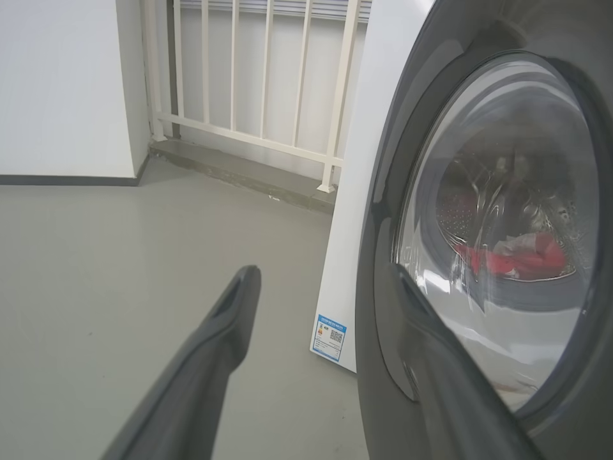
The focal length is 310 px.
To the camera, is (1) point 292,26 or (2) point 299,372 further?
(1) point 292,26

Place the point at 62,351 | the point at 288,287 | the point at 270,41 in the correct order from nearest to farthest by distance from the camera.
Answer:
the point at 62,351
the point at 288,287
the point at 270,41

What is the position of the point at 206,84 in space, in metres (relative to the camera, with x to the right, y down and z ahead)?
(-0.478, -0.701, 1.539)

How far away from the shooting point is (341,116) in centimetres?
132.6

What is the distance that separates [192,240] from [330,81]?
85.5cm

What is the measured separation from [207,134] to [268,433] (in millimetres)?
1519

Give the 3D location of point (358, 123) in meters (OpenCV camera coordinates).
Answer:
(0.085, -0.172, 0.508)

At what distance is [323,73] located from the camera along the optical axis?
132.4 cm

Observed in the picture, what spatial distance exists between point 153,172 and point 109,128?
322mm

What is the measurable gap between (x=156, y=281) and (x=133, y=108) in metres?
0.903

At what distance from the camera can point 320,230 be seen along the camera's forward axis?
4.386 ft

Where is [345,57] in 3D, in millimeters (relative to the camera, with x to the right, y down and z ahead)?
(154, -667, 1221)

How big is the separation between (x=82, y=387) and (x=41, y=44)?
4.140 feet

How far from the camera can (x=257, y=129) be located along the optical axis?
153.2 centimetres

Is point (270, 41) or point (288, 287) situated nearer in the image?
point (288, 287)

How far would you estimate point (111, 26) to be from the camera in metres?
1.194

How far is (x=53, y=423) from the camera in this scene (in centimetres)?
53.2

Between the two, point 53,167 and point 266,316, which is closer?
point 266,316

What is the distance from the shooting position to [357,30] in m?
1.194

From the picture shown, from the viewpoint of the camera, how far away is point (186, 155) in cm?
163.0

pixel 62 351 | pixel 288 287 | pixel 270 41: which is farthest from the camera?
pixel 270 41

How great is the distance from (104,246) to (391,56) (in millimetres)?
1025

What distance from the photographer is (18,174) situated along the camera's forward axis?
4.317 feet
